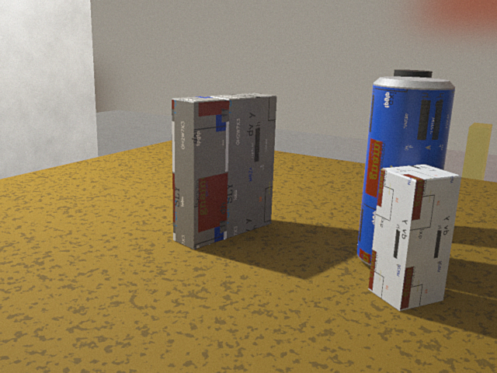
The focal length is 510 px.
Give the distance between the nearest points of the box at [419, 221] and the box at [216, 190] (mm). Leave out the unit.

127

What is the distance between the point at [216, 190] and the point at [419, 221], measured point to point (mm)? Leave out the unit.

159

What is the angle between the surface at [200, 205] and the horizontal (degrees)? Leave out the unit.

90

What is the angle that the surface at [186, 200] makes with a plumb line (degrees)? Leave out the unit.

0

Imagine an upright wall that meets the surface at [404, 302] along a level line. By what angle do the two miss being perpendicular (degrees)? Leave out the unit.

90

